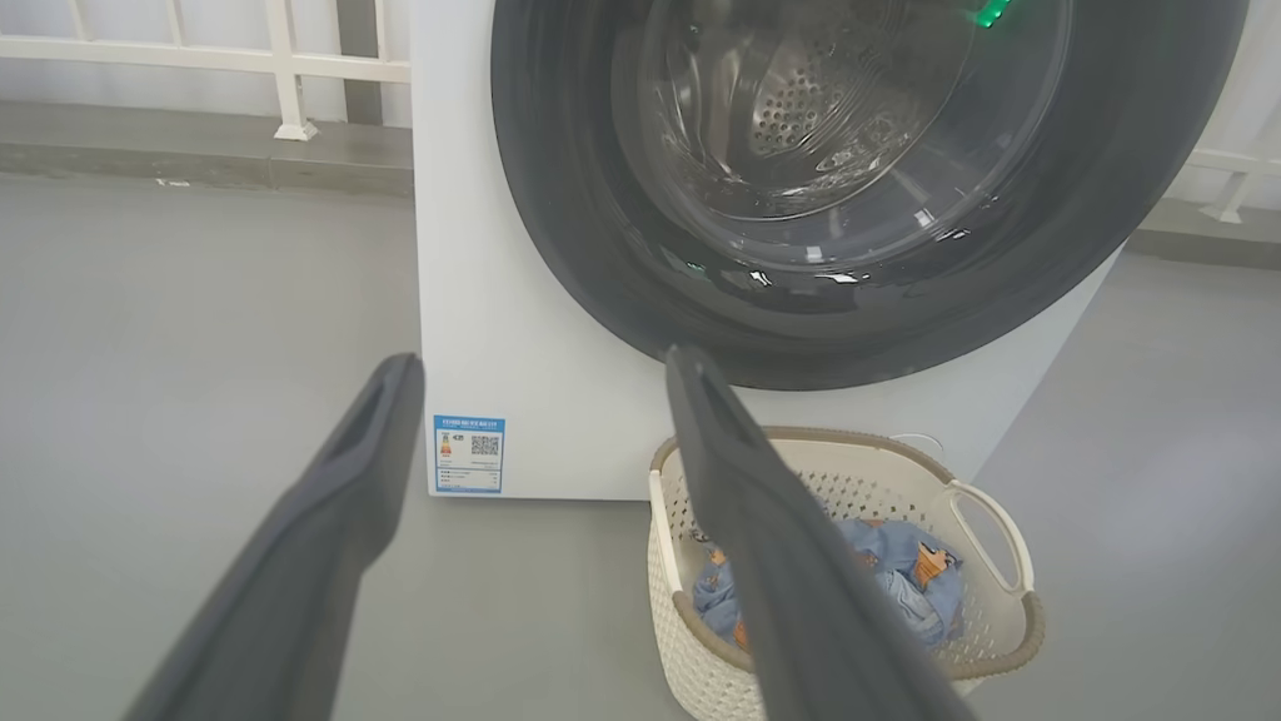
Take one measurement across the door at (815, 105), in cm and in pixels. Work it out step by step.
True size ≈ 48.5 cm
Opposite edges: (493, 105), (1212, 105)
Apparent size = 1212 − 493 = 719 px
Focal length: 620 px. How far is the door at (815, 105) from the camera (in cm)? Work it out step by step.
Distance from the camera = focal length × true size / apparent size = 620 × 48.5 / 719 = 41.8 cm
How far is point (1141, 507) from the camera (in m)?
0.755
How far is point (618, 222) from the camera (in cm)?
45.6
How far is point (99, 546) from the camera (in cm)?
58.3
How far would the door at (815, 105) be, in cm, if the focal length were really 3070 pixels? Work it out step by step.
Distance from the camera = focal length × true size / apparent size = 3070 × 48.5 / 719 = 207.1 cm
